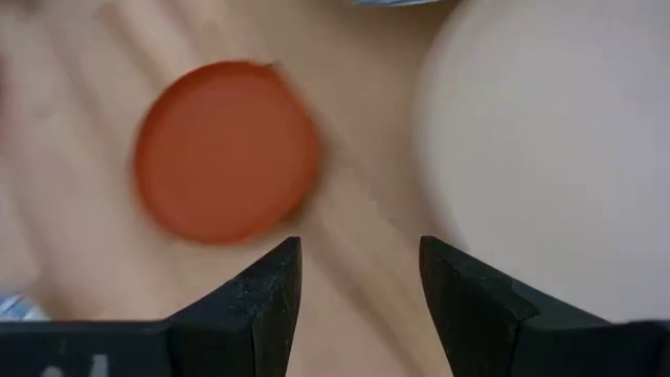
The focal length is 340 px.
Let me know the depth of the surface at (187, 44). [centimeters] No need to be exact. 42 cm
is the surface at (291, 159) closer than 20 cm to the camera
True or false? False
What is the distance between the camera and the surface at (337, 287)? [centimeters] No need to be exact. 32 cm
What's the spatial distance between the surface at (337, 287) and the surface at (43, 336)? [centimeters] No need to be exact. 30 cm
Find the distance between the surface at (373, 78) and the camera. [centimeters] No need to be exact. 37 cm
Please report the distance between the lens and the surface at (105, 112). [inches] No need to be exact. 16 in
